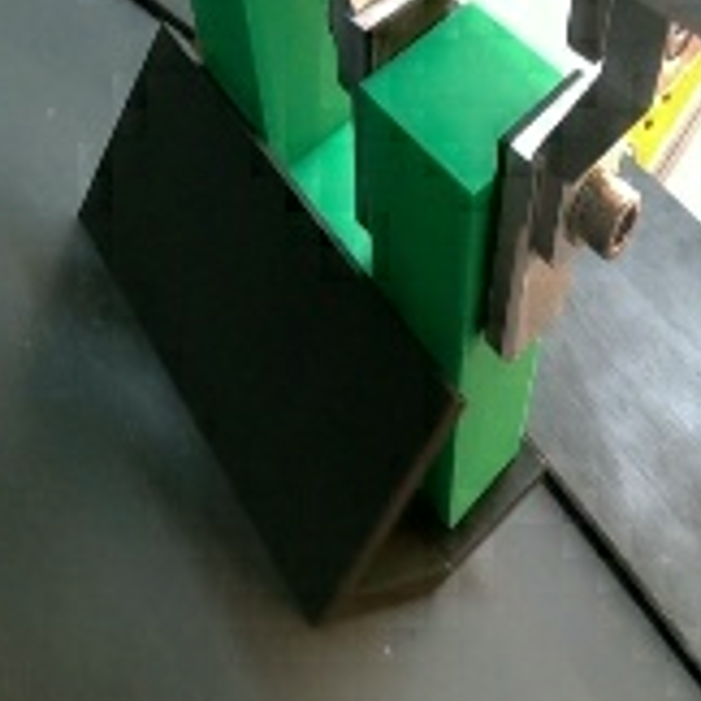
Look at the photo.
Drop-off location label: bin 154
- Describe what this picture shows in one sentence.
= A gripper's jaws are around a green rectangular block in a black open holder on a dark grey surface, with another green piece behind it.
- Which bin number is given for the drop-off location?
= Bin 154
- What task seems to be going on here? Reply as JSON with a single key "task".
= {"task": "gripping a green block that is in a black holder, either to put it in or take it out"}
- Using depth, how far is the spot at (434, 482) from the point at pixel (244, 331), in m? A rough figure will do.
= 0.06
